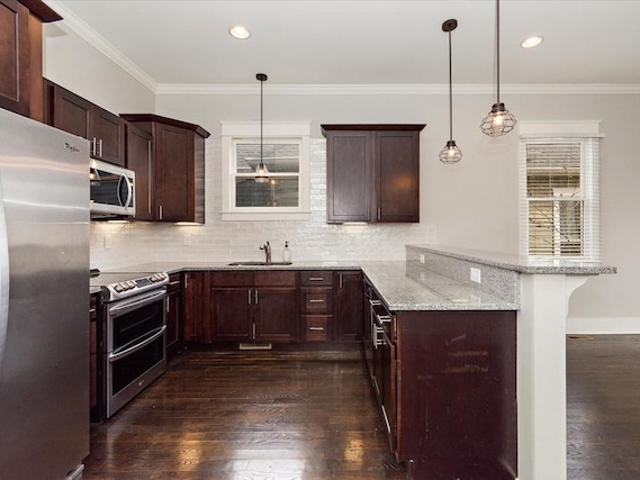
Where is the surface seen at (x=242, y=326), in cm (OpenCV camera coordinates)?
(-80, 90, 366)

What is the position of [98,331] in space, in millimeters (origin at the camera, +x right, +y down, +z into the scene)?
(-1447, 597, 2348)

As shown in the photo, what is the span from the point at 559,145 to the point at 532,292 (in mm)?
3626

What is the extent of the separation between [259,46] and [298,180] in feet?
4.95

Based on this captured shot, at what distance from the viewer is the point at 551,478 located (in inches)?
59.9

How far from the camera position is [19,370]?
4.67 feet

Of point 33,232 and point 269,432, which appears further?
point 269,432

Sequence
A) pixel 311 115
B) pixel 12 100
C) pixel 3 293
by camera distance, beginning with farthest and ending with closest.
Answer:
pixel 311 115 → pixel 12 100 → pixel 3 293

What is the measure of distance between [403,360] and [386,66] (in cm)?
326

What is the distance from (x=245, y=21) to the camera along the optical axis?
9.91ft

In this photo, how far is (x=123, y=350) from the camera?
249 cm

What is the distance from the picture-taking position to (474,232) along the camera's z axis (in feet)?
13.9

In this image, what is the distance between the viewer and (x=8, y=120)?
1.36 meters

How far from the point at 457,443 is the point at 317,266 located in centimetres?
224

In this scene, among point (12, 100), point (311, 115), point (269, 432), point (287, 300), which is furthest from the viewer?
point (311, 115)

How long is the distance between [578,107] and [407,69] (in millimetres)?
2260

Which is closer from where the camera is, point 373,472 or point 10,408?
point 10,408

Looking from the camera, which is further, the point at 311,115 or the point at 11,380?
the point at 311,115

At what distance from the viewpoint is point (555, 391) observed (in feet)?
4.97

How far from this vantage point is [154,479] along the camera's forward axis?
182 centimetres

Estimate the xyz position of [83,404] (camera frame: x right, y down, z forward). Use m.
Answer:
(-1.18, 0.82, 1.80)

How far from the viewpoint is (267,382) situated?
9.58 ft

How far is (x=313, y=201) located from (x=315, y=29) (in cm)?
184
